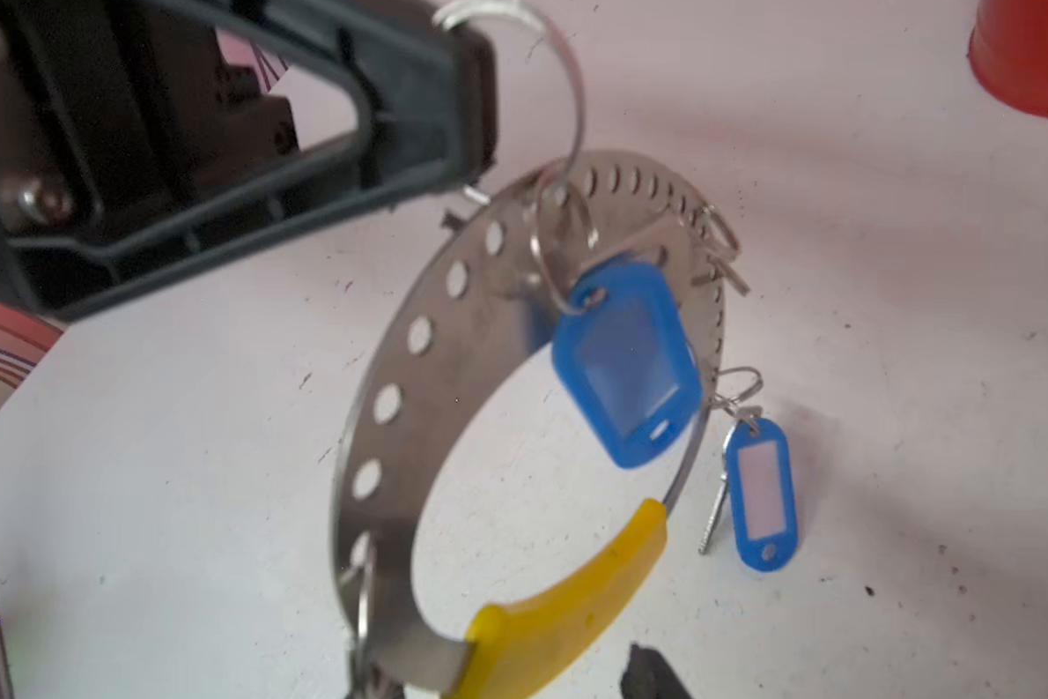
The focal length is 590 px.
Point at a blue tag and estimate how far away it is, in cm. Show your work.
Location: (759, 455)
Endpoints: (753, 434), (773, 570)
Size in pixels = sqrt((773 - 753)**2 + (570 - 434)**2) = 137 px
Real size ~ 4.4 cm
Depth = focal length * real size / size in pixels = 590 * 4.4 / 137 = 18.9 cm
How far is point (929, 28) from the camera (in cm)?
27.6
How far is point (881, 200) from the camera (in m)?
0.246
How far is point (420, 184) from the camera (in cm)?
7.6
